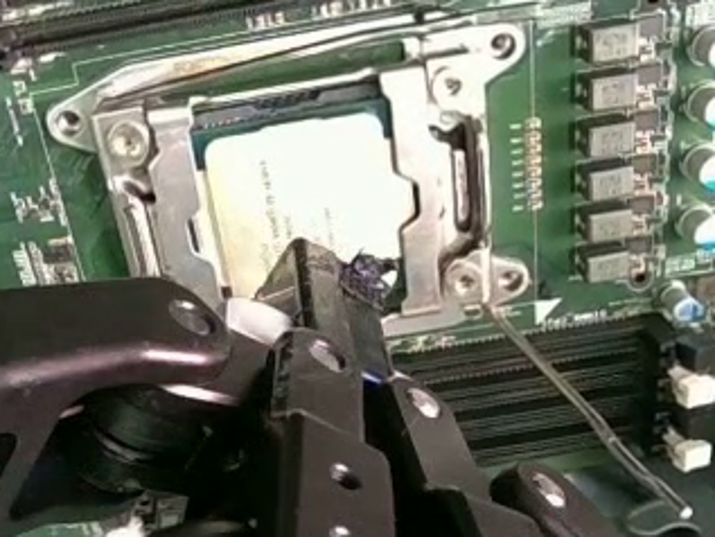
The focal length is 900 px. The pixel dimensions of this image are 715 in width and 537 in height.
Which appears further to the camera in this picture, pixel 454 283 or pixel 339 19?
pixel 454 283

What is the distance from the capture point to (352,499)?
0.300 feet

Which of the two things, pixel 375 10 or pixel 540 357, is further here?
pixel 540 357

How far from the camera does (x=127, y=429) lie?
105mm

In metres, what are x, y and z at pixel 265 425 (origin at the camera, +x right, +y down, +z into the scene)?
(-0.011, 0.019, 0.107)

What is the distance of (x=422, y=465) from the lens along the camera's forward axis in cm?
11.0

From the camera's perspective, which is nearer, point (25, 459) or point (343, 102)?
point (25, 459)

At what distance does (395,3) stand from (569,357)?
100mm

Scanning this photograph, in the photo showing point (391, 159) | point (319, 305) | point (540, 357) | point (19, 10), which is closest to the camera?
point (319, 305)

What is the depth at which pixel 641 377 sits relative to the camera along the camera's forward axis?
0.24 m

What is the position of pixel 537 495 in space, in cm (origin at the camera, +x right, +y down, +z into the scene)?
(2.3, 2.9, 11.6)

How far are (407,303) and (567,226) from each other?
4.2 cm

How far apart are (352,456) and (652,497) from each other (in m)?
0.17

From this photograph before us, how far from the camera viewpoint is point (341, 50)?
192 mm

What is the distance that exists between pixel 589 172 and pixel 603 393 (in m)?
0.06

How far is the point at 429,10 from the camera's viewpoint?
7.50 inches

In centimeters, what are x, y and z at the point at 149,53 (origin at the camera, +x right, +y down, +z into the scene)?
(-4.3, -4.5, 18.6)

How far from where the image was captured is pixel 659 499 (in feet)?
0.79

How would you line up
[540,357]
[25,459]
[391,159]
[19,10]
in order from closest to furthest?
[25,459]
[19,10]
[391,159]
[540,357]

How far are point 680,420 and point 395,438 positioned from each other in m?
0.14

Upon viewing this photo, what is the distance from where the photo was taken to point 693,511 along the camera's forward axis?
0.775 ft

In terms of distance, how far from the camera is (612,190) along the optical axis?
0.684ft

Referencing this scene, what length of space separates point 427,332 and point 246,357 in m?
0.11
